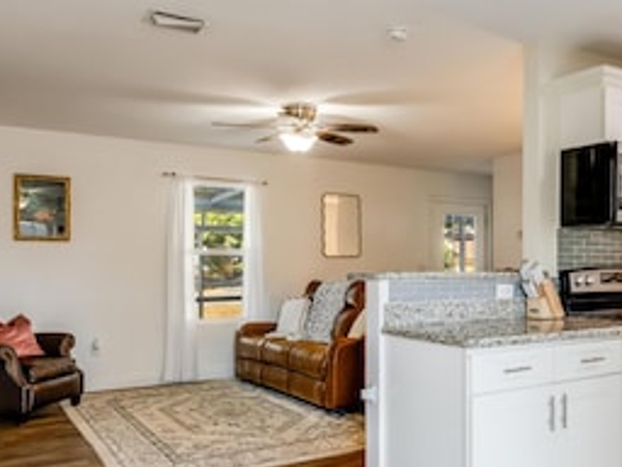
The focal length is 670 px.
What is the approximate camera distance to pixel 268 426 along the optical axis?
476 centimetres

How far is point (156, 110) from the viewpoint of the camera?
5527mm

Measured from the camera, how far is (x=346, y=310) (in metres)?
5.31

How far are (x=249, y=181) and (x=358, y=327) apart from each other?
2.58 meters

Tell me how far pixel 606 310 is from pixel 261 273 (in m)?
4.23

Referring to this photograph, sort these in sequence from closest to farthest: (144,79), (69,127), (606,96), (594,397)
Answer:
1. (594,397)
2. (606,96)
3. (144,79)
4. (69,127)

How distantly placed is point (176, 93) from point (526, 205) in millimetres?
2669

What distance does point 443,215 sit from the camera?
27.6 feet

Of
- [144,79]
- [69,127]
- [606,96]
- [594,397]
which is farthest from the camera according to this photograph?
[69,127]

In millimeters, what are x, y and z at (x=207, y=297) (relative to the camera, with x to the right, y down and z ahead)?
(-969, 666, 7011)

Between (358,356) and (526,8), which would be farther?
(358,356)

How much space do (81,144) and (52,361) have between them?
6.76 feet

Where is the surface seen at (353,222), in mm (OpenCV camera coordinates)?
(554, -114, 7794)

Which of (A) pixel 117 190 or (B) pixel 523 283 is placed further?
(A) pixel 117 190

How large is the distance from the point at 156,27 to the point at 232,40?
0.39 m

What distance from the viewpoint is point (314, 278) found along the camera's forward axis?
7.57 meters

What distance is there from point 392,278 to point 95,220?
14.0ft

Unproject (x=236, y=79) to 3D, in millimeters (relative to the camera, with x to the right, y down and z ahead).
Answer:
(-435, -1001, 4596)

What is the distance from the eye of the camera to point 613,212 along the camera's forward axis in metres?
3.13

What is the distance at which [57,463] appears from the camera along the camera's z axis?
13.6 feet

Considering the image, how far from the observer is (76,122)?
609 cm

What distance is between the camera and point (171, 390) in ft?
20.8
